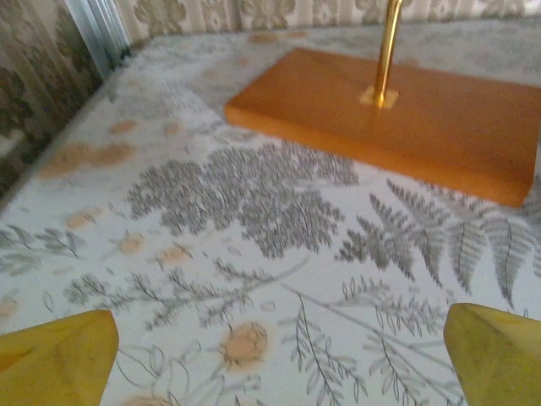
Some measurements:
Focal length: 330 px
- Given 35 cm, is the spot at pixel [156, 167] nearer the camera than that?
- Yes
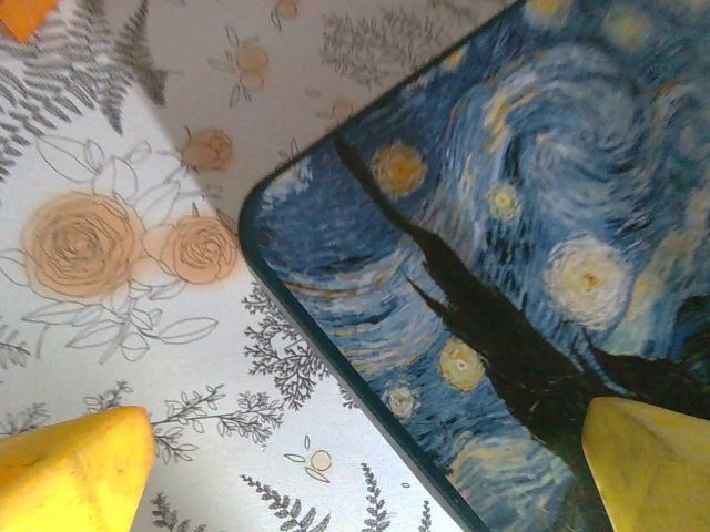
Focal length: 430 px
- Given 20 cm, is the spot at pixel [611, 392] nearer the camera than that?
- Yes
